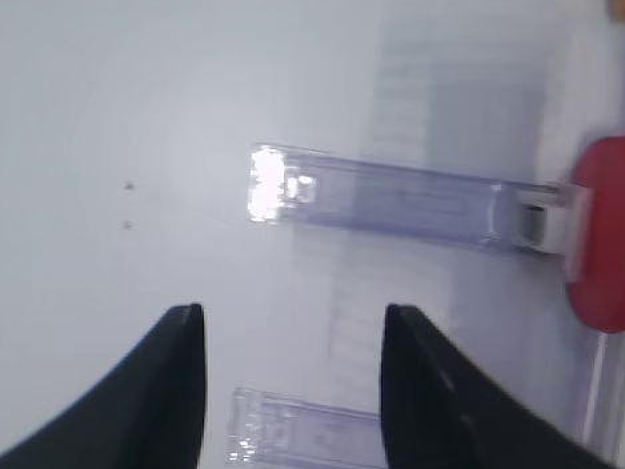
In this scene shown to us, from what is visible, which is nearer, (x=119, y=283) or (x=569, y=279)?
(x=569, y=279)

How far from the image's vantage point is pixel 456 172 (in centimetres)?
32.1

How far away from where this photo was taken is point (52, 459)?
0.07 m

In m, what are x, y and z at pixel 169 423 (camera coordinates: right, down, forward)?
(-0.020, 0.026, 0.093)

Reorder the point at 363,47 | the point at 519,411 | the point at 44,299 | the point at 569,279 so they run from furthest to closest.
1. the point at 44,299
2. the point at 363,47
3. the point at 569,279
4. the point at 519,411

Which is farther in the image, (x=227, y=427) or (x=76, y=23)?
(x=227, y=427)

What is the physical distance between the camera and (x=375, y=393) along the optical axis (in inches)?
13.49

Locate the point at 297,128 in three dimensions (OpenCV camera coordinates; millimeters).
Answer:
(-7, -53, 321)

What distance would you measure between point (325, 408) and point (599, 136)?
0.19 m

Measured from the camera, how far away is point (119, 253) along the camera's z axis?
33.7 cm

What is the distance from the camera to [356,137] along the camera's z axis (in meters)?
0.32

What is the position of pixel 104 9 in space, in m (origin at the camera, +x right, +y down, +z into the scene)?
(-0.104, -0.112, 0.316)

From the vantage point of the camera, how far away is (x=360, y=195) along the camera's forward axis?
1.067 feet

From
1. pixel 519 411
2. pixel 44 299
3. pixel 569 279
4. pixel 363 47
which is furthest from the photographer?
pixel 44 299

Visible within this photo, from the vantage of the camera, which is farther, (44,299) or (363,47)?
(44,299)

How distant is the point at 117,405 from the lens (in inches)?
3.28

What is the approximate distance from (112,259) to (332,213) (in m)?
0.12

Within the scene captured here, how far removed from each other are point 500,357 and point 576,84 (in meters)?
0.14

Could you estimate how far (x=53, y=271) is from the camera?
1.116 ft

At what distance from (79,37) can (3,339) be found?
0.16 metres

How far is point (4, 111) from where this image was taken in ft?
1.07

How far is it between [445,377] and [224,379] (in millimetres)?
267

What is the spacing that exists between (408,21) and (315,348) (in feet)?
0.56
